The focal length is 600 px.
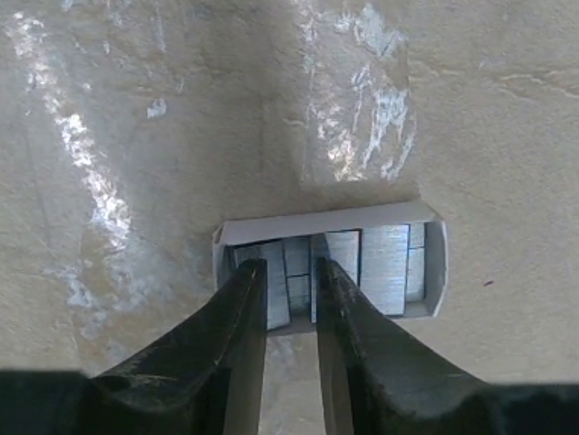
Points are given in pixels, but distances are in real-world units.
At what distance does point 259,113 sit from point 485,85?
0.058 m

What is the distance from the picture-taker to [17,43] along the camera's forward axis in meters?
0.133

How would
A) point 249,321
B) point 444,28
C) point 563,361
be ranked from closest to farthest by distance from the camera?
point 249,321 < point 444,28 < point 563,361

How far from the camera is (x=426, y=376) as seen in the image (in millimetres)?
76

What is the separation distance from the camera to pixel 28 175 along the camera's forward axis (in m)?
0.146

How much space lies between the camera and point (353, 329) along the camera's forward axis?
9.6cm

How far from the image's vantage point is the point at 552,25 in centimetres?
14.6

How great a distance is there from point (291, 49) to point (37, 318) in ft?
0.325

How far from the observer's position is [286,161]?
0.501 feet

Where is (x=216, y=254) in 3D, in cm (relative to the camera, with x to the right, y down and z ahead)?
(-1.9, 0.9, 15.4)

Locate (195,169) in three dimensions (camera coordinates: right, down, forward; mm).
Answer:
(-24, -12, 151)

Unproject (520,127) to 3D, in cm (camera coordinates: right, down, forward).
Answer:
(6.1, -2.4, 15.6)

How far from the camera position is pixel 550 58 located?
14.9 cm

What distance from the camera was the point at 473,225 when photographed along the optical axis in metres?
0.167

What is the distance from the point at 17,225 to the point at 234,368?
0.095m

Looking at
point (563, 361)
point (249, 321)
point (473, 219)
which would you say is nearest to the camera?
point (249, 321)

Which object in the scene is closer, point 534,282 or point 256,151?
point 256,151

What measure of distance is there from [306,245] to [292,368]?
0.045 metres

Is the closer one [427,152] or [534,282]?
[427,152]

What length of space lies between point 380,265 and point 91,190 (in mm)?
77

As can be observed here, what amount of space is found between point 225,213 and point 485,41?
0.078 meters

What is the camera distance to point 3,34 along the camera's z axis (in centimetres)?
13.2

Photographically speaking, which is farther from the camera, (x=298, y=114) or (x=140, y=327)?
(x=140, y=327)
